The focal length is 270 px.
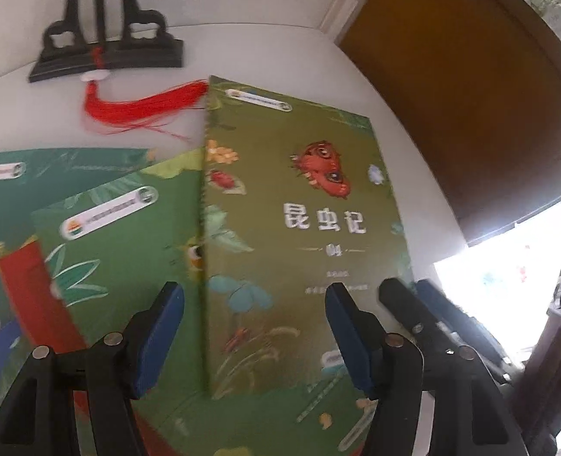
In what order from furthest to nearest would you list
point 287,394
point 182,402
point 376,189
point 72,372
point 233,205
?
point 376,189 → point 233,205 → point 287,394 → point 182,402 → point 72,372

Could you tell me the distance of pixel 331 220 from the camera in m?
0.182

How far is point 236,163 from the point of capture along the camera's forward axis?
6.53 inches

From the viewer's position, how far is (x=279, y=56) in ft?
0.839

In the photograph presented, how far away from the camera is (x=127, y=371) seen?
0.061 m

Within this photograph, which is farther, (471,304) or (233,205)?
(471,304)

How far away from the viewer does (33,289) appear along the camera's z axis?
0.272ft

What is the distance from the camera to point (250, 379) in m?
0.121

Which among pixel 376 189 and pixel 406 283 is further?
pixel 376 189

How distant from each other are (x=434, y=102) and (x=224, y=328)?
1.075 ft

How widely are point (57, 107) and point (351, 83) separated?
0.318 m

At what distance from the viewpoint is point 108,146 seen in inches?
6.00

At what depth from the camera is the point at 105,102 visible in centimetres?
15.7

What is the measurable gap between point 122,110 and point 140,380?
187 millimetres

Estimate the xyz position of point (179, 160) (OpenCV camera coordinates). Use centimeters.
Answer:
(-6.2, -4.2, 15.2)

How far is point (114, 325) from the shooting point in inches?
3.93

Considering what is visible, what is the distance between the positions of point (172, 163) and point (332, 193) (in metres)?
0.113

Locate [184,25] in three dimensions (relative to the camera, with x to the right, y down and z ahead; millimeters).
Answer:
(-105, -236, 229)

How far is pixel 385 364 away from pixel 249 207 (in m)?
0.115

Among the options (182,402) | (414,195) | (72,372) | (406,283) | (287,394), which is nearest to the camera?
(72,372)

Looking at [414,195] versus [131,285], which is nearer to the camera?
[131,285]

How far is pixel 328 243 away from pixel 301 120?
10.9cm

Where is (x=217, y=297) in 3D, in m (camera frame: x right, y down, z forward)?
(-0.031, 0.035, 0.128)
